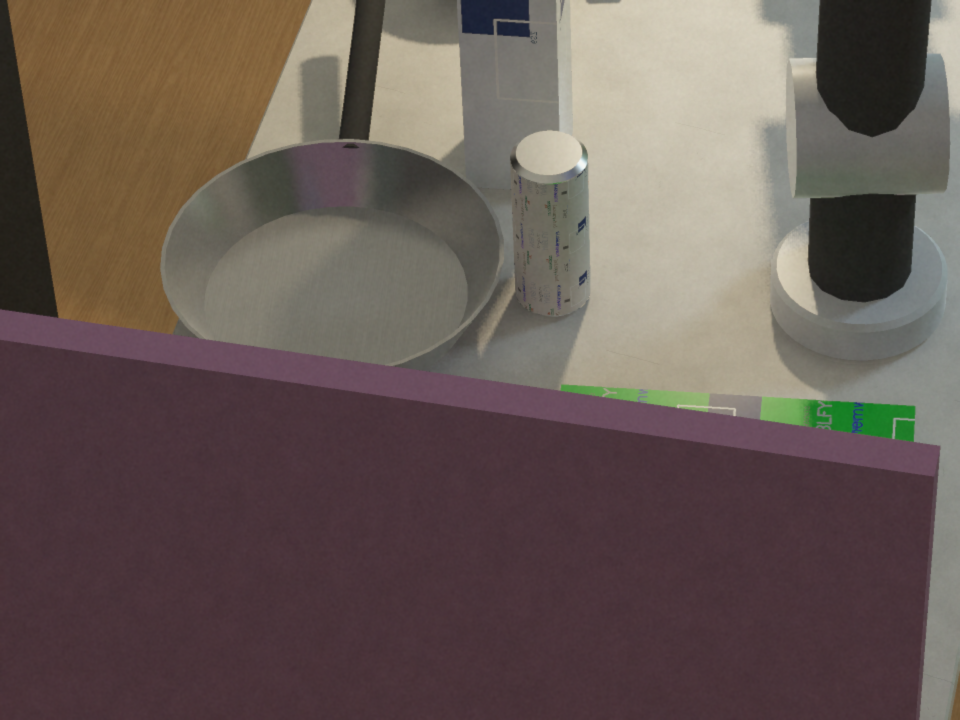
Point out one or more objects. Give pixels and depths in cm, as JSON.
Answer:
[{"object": "can", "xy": [551, 223], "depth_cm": 253.0}]

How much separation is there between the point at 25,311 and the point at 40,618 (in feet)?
4.439

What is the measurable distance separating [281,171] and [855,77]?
47.3 cm

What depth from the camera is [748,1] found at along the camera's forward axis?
2833 mm

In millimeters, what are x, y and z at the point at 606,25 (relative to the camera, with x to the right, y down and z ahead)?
(96, -254, 2819)

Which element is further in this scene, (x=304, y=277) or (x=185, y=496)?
(x=304, y=277)

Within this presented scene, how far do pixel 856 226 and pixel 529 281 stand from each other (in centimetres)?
23.5

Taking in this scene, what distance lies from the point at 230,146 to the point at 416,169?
136.7 cm

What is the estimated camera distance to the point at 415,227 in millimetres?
2662

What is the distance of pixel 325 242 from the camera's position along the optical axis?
2.655 metres

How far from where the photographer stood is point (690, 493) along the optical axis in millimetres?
1763

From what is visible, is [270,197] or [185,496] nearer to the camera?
[185,496]

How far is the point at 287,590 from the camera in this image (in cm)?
188.5

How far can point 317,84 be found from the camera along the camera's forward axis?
2.783m

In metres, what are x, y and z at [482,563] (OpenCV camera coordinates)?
(0.001, 0.101, 1.835)

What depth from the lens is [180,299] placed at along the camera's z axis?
257.8 cm

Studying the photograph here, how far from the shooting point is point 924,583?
1769 mm
